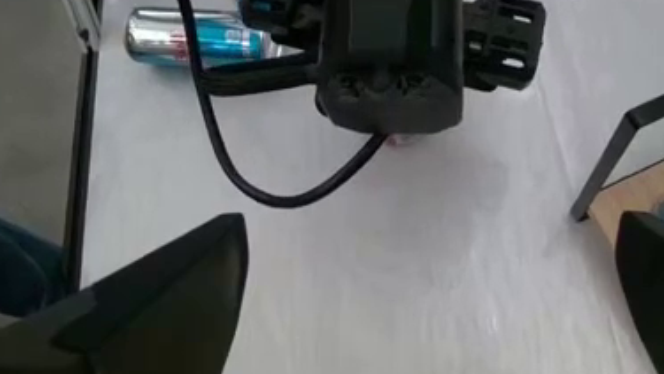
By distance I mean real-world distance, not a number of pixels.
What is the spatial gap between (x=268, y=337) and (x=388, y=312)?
0.316 feet

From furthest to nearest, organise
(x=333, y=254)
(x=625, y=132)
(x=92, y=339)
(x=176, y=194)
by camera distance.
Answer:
(x=176, y=194), (x=333, y=254), (x=625, y=132), (x=92, y=339)

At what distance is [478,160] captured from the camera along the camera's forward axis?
0.467 metres

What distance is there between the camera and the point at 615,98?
457 mm

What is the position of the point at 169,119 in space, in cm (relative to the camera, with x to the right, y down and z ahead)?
(-14.9, -6.3, 54.3)

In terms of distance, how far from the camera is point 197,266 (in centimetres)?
8.4

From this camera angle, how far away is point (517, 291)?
429mm

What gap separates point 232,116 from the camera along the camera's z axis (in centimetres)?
52.9

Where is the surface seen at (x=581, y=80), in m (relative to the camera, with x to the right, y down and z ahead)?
(0.214, -0.091, 0.468)

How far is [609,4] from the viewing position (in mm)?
483

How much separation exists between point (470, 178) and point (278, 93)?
19.0 centimetres

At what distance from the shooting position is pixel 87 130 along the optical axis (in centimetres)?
55.8

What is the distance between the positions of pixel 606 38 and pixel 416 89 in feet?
1.142

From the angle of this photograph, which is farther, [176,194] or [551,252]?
[176,194]

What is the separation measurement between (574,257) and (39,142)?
145.8 cm

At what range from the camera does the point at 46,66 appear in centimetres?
160.8

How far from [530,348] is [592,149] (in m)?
0.165

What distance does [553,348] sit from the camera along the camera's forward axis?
1.352 ft

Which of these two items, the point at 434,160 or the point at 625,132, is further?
the point at 434,160

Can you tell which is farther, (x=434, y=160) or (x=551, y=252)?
(x=434, y=160)

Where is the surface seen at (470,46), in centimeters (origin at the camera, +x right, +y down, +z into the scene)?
(7.9, -8.0, 31.7)

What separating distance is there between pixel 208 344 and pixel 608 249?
0.406m

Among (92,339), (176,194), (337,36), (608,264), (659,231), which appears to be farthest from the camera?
(176,194)
